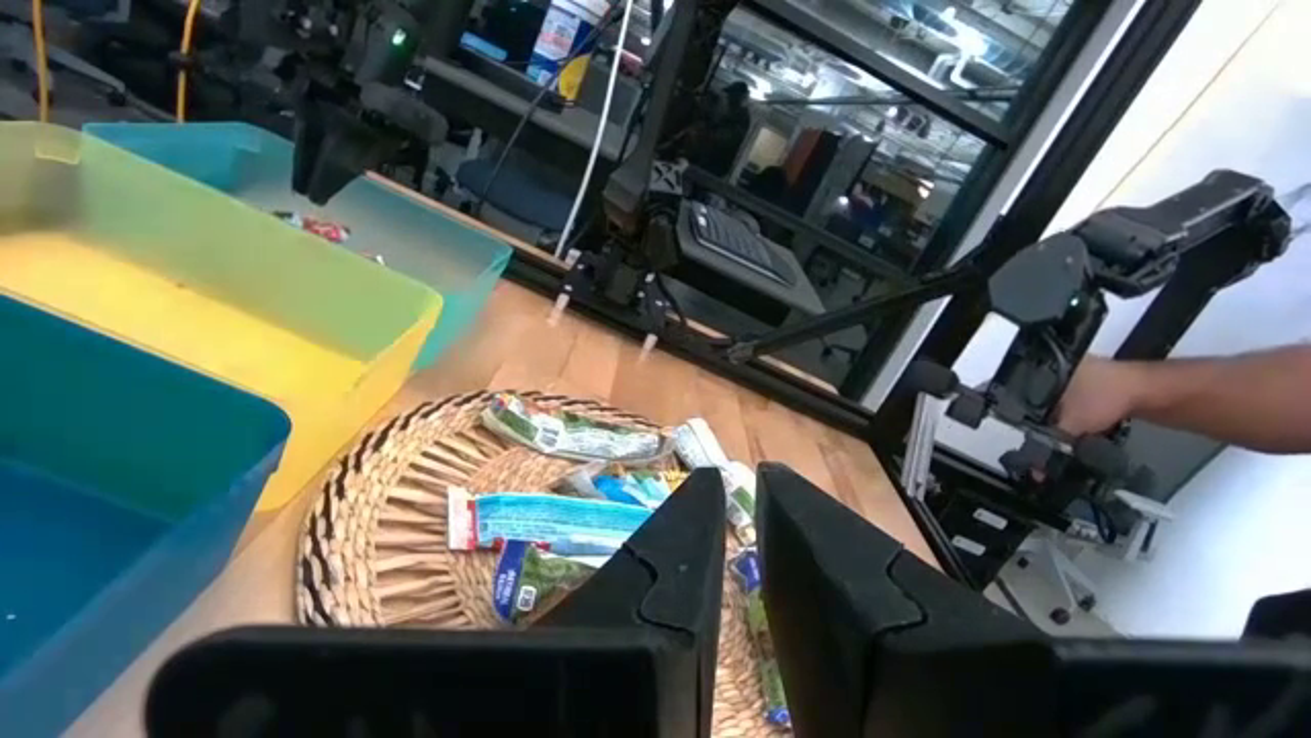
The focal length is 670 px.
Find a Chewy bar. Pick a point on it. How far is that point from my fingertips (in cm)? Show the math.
Where the fingertips would meet: at (723, 492), depth ≈ 11.0 cm
Chewy bar: at (570, 437), depth ≈ 44.1 cm
Ahead = object depth - fingertip depth = 44.1 - 11.0 = 33.1 cm
Right of the fingertips ≈ -7.1 cm
Down from the fingertips ≈ 2.2 cm
Distance = √(ahead² + right² + down²) = √(33.1² + (-7.1)² + 2.2²) = 33.9 cm
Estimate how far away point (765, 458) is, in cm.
61.6
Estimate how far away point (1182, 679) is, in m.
0.035
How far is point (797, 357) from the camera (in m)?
0.885
